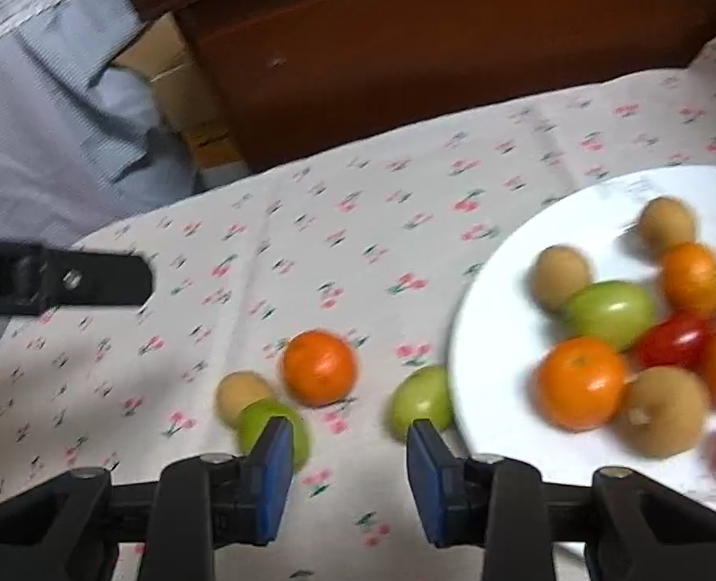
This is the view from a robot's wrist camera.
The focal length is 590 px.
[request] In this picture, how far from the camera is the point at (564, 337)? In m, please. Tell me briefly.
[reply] The point at (564, 337) is at a depth of 0.232 m.
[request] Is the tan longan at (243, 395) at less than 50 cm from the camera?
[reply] Yes
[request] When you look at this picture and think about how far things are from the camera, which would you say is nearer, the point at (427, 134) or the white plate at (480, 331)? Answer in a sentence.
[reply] In this photo, of the point at (427, 134) and the white plate at (480, 331), the one closer to the camera is the white plate at (480, 331).
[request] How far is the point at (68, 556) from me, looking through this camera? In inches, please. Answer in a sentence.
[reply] The point at (68, 556) lies at roughly 2.4 in from the camera.
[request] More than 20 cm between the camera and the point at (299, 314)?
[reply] Yes
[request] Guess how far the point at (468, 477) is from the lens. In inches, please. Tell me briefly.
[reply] The point at (468, 477) sits 4.1 in from the camera.
